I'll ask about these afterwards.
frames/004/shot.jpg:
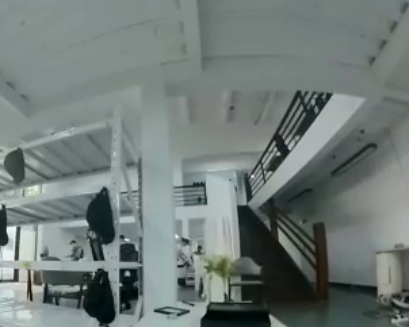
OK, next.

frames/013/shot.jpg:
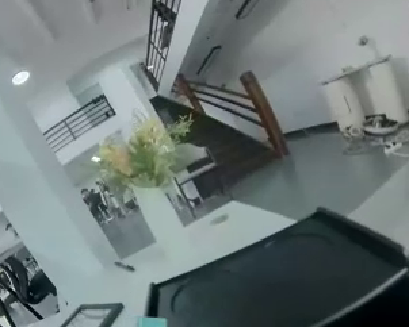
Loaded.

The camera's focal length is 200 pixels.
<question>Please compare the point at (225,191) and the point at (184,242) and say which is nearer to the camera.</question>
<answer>the point at (184,242)</answer>
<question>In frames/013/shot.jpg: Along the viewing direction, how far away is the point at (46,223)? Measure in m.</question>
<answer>0.51 metres</answer>
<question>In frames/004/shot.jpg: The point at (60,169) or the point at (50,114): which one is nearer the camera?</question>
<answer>the point at (60,169)</answer>
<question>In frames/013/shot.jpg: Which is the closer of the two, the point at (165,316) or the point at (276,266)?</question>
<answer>the point at (165,316)</answer>
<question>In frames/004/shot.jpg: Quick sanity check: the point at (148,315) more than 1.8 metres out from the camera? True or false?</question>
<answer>false</answer>
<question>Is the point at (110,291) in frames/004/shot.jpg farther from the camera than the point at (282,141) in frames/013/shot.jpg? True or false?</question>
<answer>false</answer>
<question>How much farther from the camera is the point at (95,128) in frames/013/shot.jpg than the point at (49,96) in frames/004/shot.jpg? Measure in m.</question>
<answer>3.12 metres</answer>
